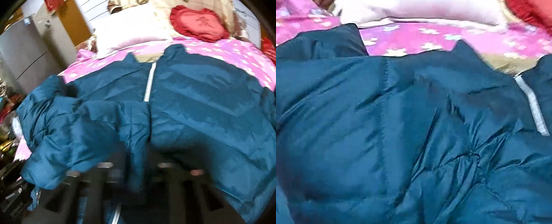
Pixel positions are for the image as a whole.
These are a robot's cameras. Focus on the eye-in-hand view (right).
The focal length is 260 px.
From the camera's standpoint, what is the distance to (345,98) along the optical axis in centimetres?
15.4

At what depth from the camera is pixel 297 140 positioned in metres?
0.143

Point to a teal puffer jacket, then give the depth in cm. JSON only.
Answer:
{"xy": [365, 138], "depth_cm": 14.9}

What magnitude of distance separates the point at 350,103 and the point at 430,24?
1.600ft

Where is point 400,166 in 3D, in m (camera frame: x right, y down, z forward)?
(-0.008, 0.031, 0.148)

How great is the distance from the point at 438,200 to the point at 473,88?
0.609 feet

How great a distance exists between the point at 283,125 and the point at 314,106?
2.3cm

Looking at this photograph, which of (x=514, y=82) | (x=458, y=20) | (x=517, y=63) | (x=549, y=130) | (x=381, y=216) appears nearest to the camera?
(x=381, y=216)

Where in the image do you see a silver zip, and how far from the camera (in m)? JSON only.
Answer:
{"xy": [535, 104], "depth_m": 0.298}

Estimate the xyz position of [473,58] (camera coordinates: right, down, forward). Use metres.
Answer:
(0.082, -0.077, 0.365)

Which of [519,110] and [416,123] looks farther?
[519,110]

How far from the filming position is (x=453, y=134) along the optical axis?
0.167m

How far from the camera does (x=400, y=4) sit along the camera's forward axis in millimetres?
578

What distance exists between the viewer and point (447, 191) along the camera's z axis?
14.9 centimetres

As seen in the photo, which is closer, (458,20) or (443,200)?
(443,200)

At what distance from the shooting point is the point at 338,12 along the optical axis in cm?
70.4

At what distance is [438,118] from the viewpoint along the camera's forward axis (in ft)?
0.556

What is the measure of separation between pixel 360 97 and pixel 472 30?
0.495 metres

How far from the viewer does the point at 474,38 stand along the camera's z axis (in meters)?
0.535
